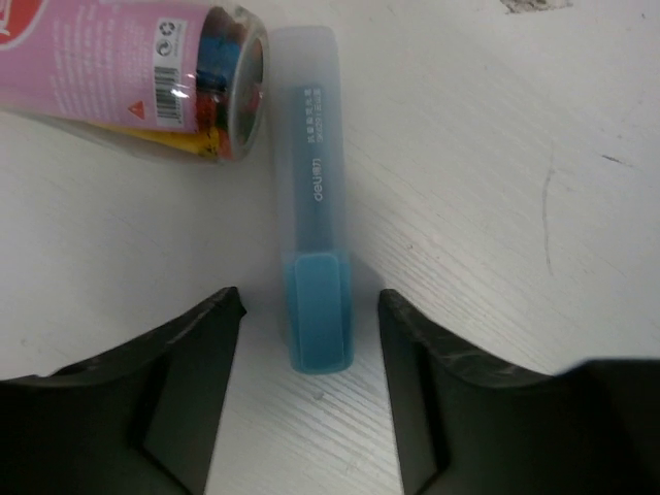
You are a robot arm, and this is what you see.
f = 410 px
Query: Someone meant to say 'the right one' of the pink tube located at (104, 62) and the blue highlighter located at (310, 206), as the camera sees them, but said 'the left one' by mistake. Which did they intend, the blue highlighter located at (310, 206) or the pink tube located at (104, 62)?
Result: The blue highlighter.
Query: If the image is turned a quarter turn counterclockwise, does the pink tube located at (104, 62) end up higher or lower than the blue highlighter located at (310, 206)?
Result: Lower.
